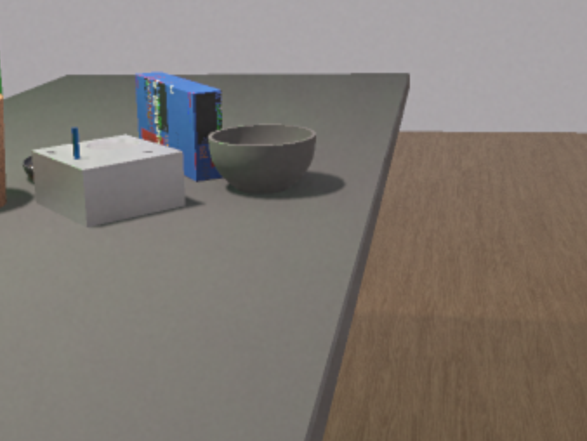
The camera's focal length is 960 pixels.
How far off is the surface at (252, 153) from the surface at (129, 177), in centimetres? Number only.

11.4

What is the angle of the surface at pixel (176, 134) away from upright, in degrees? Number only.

0

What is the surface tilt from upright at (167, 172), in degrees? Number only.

0

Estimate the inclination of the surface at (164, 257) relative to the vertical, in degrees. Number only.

90

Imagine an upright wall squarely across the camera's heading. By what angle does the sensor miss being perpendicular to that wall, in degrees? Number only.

73

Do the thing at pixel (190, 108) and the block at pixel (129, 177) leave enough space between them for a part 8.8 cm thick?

nope

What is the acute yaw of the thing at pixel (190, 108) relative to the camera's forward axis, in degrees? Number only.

28

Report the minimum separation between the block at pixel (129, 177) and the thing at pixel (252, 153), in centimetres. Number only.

4.1

